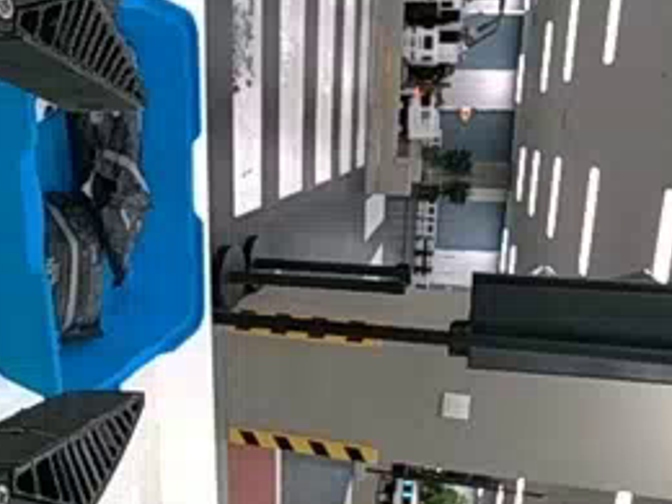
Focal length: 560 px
(1) please estimate depth for the surface at column 502, row 127
No need to be exact.
Solution: 10.5 meters.
(2) closest to cam between the surface at column 347, row 140 and the surface at column 223, row 11?
Solution: The surface at column 223, row 11.
(3) In this picture, how far from the camera is the surface at column 40, row 370? No need to be exact.
Solution: 0.4 meters.
